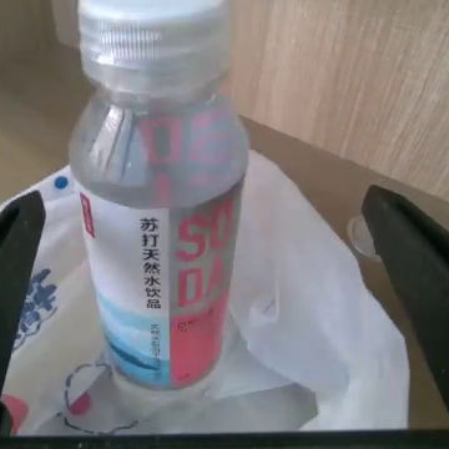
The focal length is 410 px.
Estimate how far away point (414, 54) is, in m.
0.309
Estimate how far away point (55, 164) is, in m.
0.386
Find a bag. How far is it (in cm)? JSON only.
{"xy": [311, 374], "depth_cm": 19.8}
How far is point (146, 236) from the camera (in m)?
0.116
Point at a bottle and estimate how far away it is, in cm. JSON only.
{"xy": [159, 147], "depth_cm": 10.2}
